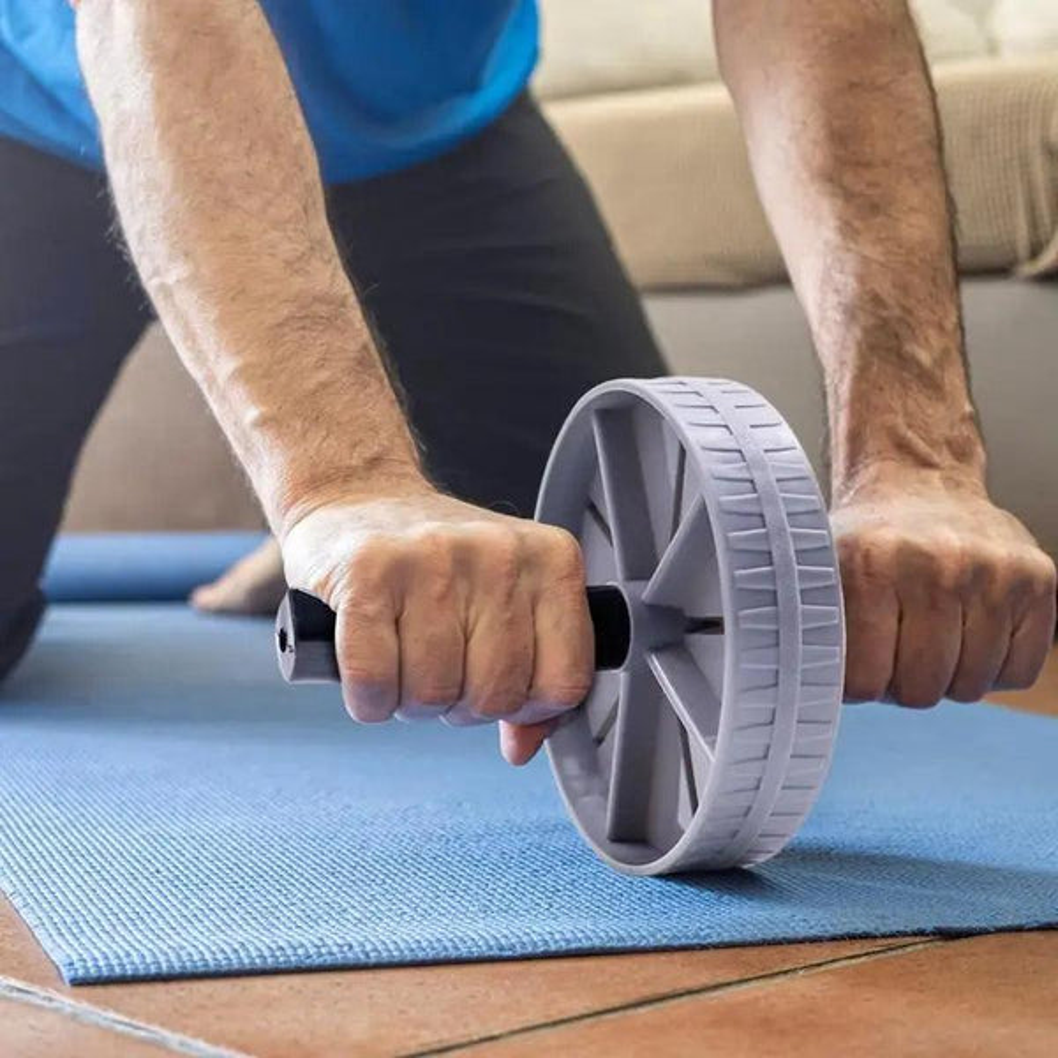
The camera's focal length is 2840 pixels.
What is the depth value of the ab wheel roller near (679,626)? about 103.8 centimeters
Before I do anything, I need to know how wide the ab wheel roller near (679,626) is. about 17.4 centimeters
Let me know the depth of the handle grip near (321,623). about 96.6 centimeters
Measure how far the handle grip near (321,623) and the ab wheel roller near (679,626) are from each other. about 14.5 centimeters
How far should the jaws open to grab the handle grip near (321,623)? about 2.7 centimeters
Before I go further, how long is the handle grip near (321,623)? about 12.1 centimeters
